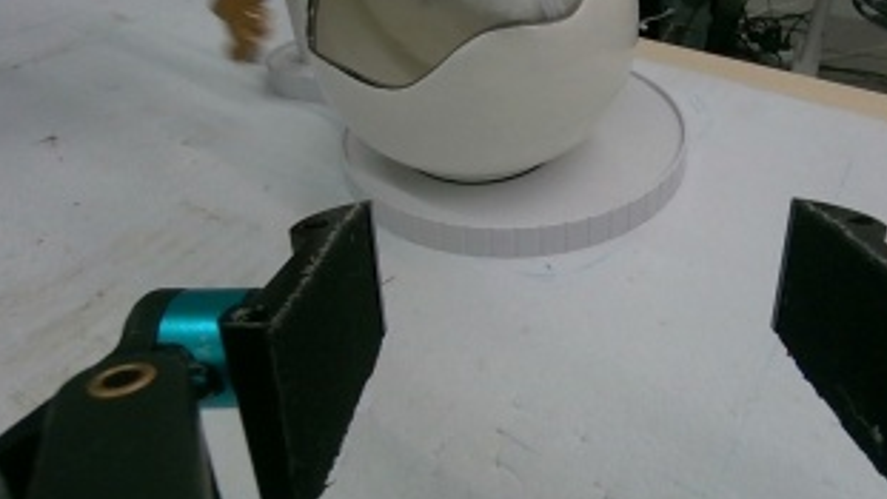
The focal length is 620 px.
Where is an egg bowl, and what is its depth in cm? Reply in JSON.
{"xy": [477, 49], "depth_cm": 19.8}
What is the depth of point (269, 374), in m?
0.076
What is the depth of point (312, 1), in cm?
25.3
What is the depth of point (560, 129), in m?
0.234
